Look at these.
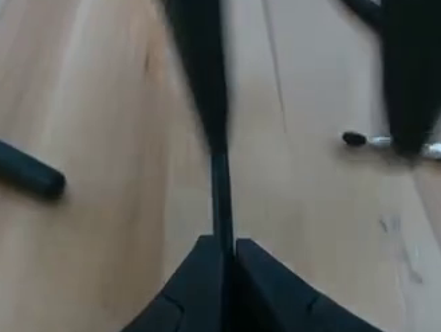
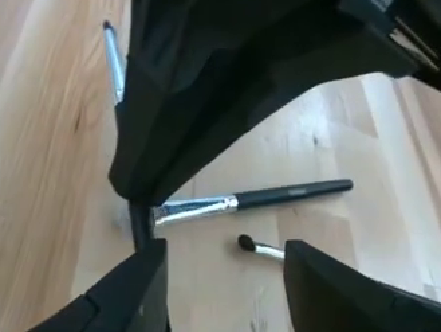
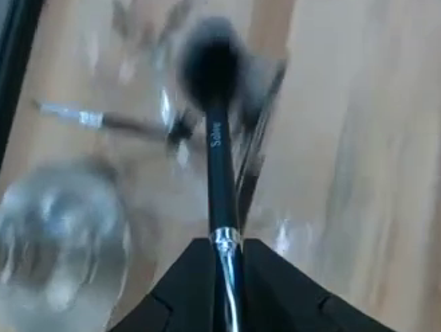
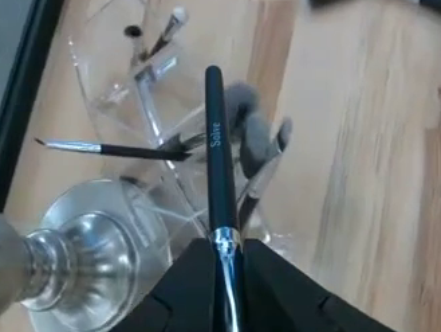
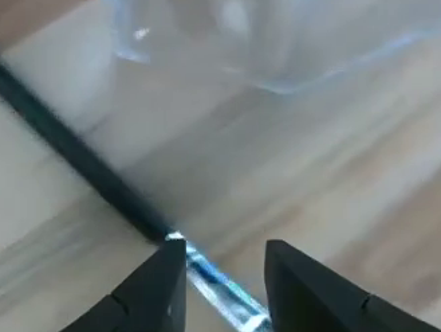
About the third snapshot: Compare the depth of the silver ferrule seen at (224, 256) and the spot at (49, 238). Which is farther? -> The spot at (49, 238).
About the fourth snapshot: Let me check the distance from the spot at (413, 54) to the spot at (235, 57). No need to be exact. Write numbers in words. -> Twelve centimetres.
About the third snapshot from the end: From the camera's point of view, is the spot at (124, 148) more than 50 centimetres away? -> No.
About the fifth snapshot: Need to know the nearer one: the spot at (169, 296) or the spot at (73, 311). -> The spot at (169, 296).
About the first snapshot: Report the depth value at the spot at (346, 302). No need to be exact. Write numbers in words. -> Twelve centimetres.
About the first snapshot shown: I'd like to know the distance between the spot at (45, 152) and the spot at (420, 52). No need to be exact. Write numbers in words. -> Eleven centimetres.
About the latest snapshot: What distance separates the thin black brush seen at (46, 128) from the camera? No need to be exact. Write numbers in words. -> Eleven centimetres.
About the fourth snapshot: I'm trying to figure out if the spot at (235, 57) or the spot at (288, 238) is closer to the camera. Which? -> The spot at (288, 238).
